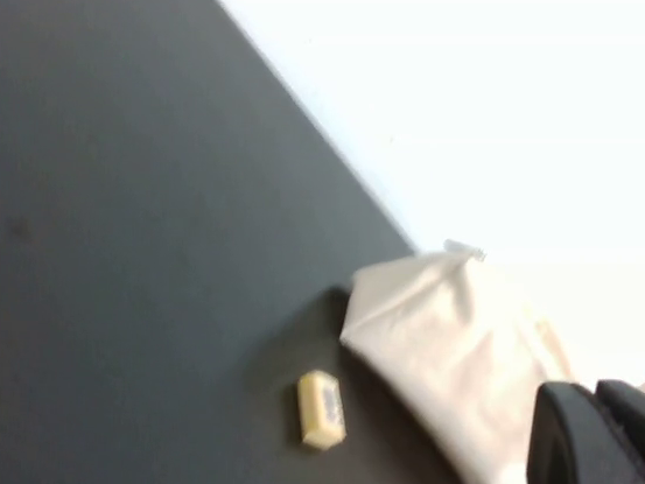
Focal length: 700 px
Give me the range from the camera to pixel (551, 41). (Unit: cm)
58.0 cm
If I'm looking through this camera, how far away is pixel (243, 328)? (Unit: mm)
337 mm
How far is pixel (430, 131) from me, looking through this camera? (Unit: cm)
62.7 cm
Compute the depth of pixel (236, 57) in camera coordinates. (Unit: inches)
19.7 in
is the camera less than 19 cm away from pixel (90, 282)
Nope
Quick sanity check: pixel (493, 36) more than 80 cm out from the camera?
Nope
